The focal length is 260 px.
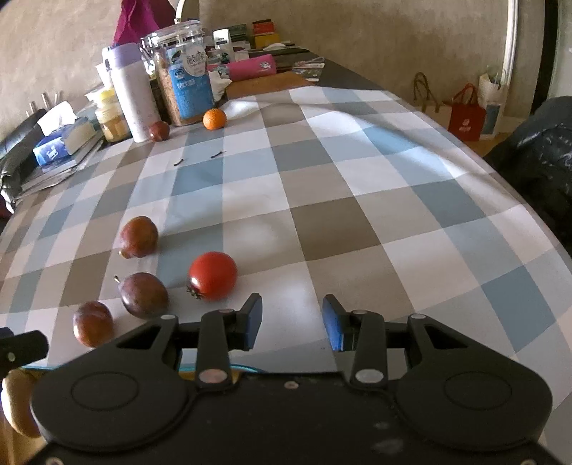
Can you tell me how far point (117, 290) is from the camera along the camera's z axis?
198mm

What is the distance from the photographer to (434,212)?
0.229m

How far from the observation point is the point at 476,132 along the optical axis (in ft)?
5.461

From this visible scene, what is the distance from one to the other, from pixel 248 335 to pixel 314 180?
21.0cm

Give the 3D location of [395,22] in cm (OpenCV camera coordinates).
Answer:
(64.4, -132.1, 118.0)

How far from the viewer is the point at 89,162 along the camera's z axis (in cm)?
40.9

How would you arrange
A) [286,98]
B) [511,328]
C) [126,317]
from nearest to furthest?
1. [511,328]
2. [126,317]
3. [286,98]

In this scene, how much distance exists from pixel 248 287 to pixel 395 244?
0.399ft

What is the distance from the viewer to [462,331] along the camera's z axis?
0.149 metres

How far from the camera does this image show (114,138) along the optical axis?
0.439 metres

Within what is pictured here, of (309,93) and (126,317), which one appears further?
(309,93)

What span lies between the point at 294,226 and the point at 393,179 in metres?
0.122

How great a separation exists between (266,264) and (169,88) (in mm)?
371

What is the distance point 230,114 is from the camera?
0.422 m

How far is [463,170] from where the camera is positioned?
26.4 cm

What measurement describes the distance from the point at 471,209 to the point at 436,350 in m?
0.227

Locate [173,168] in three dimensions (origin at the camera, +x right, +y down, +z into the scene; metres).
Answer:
(-0.160, -0.089, 0.327)

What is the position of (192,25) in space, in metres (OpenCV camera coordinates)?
(-0.164, -0.343, 0.316)

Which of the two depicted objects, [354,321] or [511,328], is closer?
[354,321]

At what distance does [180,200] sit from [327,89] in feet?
1.193

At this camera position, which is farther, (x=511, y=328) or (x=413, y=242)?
(x=413, y=242)

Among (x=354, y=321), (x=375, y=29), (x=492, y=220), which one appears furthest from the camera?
(x=375, y=29)

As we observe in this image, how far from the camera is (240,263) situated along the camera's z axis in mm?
210
